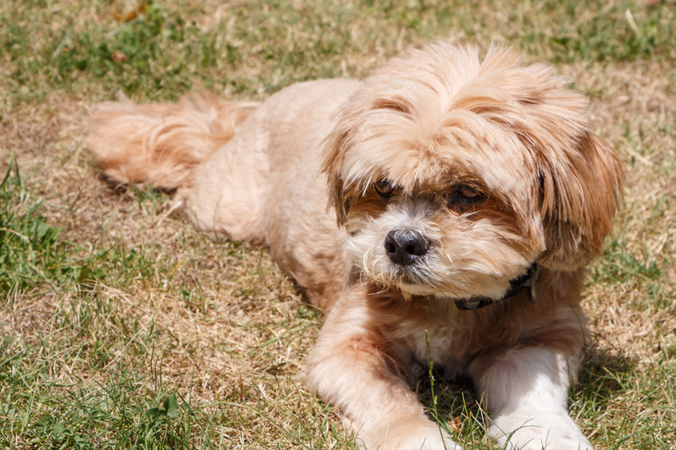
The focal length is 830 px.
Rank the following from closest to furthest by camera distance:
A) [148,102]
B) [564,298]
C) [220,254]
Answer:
[564,298] → [220,254] → [148,102]

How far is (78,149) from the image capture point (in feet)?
16.1

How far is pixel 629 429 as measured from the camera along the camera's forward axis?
3146mm

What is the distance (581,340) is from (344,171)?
117cm

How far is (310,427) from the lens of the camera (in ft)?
10.4

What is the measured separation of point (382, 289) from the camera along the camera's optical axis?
3327 mm

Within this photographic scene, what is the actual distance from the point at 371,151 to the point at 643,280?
1870mm

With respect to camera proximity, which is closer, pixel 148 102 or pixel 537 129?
pixel 537 129

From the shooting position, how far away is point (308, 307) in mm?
4017

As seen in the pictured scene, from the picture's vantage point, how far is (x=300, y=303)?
405 cm

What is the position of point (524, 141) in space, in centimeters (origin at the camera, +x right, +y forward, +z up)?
(65, 288, 29)

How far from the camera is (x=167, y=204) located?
15.6ft

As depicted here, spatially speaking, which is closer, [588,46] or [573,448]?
[573,448]

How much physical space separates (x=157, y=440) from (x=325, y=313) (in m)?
1.16

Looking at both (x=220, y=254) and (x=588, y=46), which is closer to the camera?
(x=220, y=254)

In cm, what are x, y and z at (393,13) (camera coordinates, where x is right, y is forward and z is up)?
(43, 634, 162)

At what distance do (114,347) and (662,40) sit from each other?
4431 mm

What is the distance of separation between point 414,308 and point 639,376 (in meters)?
1.02

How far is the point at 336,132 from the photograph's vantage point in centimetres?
322

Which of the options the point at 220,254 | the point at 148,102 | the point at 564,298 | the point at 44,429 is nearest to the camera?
the point at 44,429

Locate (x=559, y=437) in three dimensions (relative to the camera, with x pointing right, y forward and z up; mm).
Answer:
(785, 2938, -754)

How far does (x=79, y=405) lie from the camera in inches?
114

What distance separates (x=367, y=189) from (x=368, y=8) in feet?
11.9
